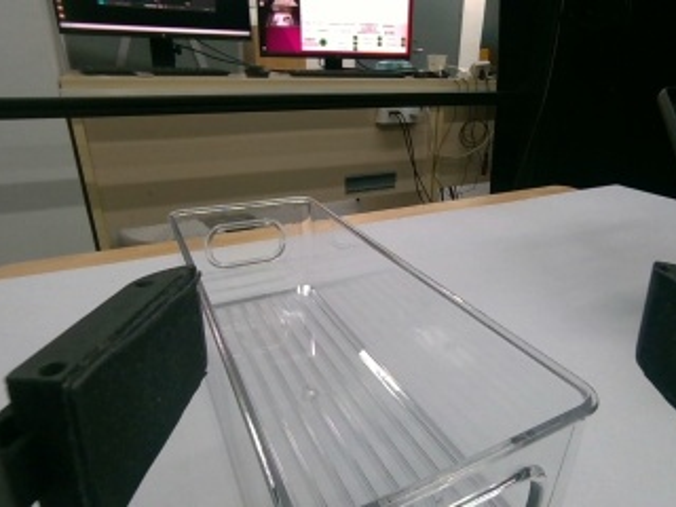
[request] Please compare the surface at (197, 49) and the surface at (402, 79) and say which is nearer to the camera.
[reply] surface at (402, 79)
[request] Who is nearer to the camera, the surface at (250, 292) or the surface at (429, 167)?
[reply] surface at (250, 292)
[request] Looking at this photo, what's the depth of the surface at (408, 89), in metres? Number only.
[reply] 1.59
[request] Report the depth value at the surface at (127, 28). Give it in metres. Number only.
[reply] 1.57
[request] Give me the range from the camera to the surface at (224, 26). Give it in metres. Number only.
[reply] 1.68
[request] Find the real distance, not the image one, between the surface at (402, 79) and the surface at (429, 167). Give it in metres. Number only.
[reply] 0.35
